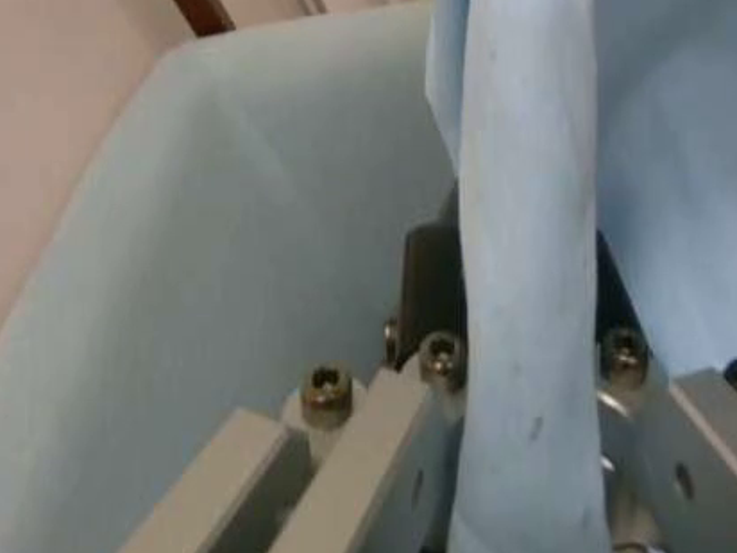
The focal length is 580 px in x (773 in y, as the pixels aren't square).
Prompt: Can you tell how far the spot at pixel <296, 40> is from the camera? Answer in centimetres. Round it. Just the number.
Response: 65

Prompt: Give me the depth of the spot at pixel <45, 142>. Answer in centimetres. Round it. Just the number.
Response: 56

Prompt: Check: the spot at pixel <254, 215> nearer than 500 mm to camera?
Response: No.

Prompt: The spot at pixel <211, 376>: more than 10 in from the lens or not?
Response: Yes.

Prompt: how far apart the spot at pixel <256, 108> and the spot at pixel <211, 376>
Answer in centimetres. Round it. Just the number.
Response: 24

